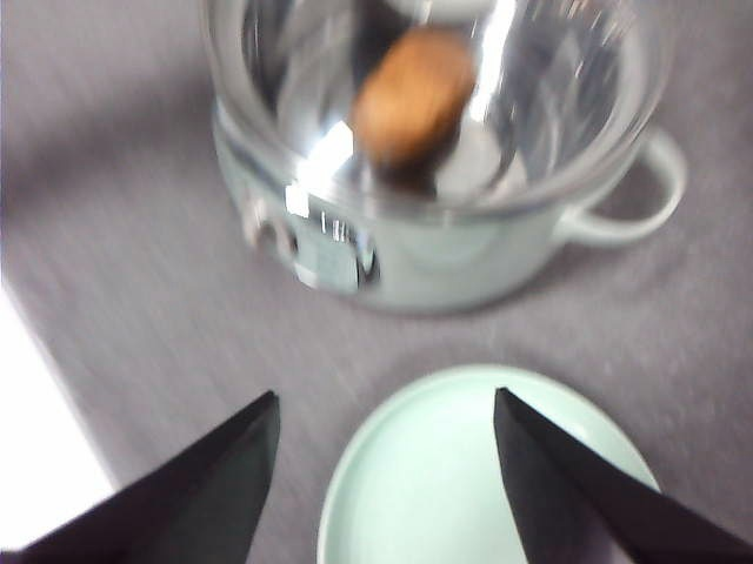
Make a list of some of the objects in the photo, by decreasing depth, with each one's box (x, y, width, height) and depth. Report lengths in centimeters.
- light green plate: [318, 365, 340, 199]; 32.2 cm
- brown potato: [351, 27, 124, 141]; 30.9 cm

